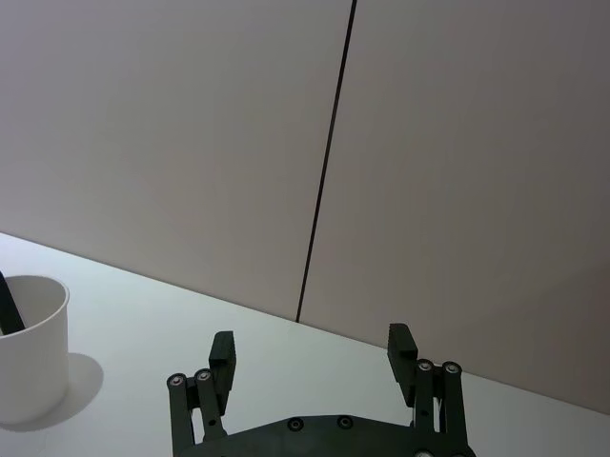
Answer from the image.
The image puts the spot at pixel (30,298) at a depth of 37.8 cm.
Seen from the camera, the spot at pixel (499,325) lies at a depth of 50.1 cm.
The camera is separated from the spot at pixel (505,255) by 46.6 cm.
